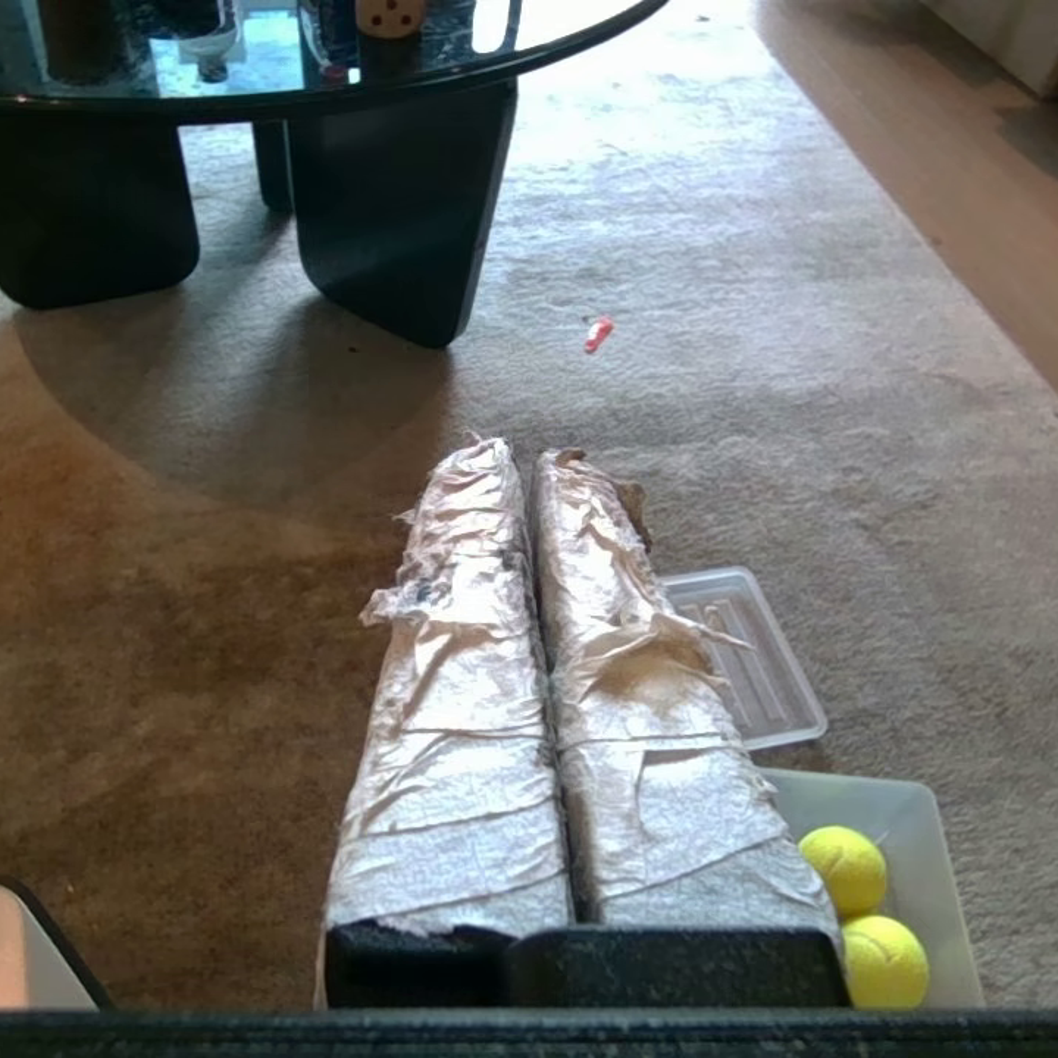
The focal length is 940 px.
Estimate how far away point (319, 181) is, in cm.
107.9
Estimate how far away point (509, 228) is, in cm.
132.4
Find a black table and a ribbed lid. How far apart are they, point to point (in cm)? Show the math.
Black table: pixel (232, 80), depth ≈ 64.9 cm
Ribbed lid: pixel (747, 663), depth ≈ 85.9 cm
Gap in the image plane ≈ 60.7 cm
Depth gap = 85.9 - 64.9 = 21.0 cm
Total distance = √(gap in the image plane² + depth gap²) = √(60.7² + 21.0²) = 64.2 cm
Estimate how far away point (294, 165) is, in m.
1.089
